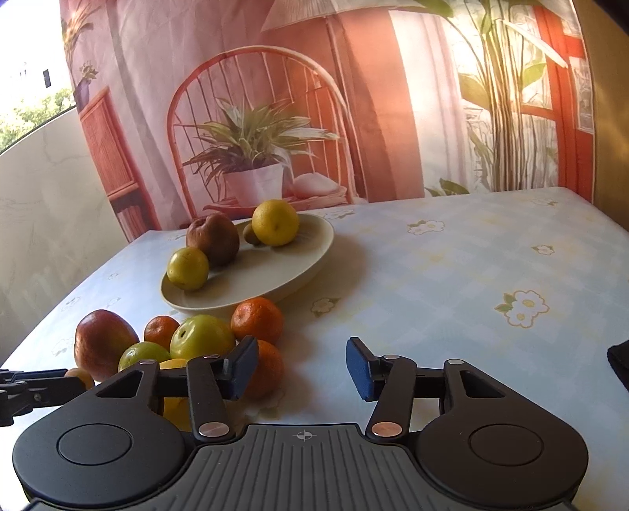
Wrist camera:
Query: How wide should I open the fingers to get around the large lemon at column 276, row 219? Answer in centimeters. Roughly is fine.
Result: About 5 cm
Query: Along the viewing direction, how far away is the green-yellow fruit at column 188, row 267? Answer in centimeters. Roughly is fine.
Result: About 29 cm
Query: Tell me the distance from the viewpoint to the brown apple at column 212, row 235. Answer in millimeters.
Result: About 318 mm
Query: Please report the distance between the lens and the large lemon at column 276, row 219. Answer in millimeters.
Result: About 320 mm
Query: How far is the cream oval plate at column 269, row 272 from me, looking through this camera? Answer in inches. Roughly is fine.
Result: About 12 in
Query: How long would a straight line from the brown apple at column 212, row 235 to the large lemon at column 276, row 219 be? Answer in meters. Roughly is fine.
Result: About 0.07 m
